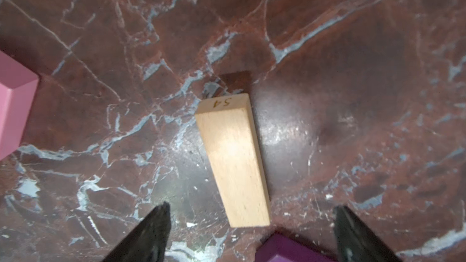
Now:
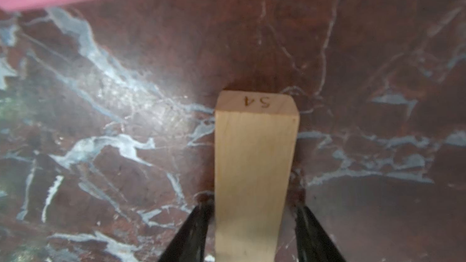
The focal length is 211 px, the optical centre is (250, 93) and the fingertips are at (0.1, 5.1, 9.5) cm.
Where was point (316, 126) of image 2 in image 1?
[140, 115]
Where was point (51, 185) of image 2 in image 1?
[90, 223]
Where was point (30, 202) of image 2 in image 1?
[93, 236]
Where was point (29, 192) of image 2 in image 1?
[88, 231]
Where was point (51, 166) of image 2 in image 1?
[81, 213]
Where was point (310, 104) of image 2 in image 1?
[124, 107]
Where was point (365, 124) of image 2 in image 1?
[158, 93]
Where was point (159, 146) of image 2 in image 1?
[100, 176]
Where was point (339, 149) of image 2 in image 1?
[165, 116]
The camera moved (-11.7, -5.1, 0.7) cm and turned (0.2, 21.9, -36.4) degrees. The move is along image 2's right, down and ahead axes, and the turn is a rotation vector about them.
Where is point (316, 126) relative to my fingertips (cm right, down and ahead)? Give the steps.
Same point in image 1: (140, 115)
Lens distortion: small
Without the rotation = (140, 115) rotated by (-0.2, -21.9, 36.4) degrees = (23, -2)
Disparity in x = 23 − 316 = -293 px
Pixels from centre = 23 − 250 = -227 px
Depth = (focal length × move right − pixels from centre × move ahead) / disparity = (211 × (-11.7) − (-227) × 0.7) / (-293) = (-2468.7 − (-158.9)) / (-293) = -2309.8 / (-293) = 7.9 cm
Right of the camera = (x − centre x) × depth / focal length = (316 − 250) × 7.9 / 211 = 2.5 cm
Down from the camera = (y − centre y) × depth / focal length = (126 − 93) × 7.9 / 211 = 1.2 cm
From the fingertips = (right, down, depth) − fingertips = (2.5, 1.2, 7.9) − (0.1, 5.1, 9.5) = (2.4, -3.9, -1.6) cm
Is that point where the fingertips would close? no
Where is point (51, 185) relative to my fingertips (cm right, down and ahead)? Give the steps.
Same point in image 1: (90, 223)
Lens distortion: small
Without the rotation = (90, 223) rotated by (-0.2, -21.9, 36.4) degrees = (-199, 74)
Disparity in x = -199 − 51 = -250 px
Pixels from centre = -199 − 250 = -449 px
Depth = (focal length × move right − pixels from centre × move ahead) / disparity = (211 × (-11.7) − (-449) × 0.7) / (-250) = (-2468.7 − (-314.3)) / (-250) = -2154.4 / (-250) = 8.6 cm
Right of the camera ≈ -8.2 cm
Down from the camera ≈ 3.5 cm
From the fingertips = (right, down, depth) − fingertips = (-8.2, 3.5, 8.6) − (0.1, 5.1, 9.5) = (-8.3, -1.6, -0.9) cm
Is that point where the fingertips would close? no
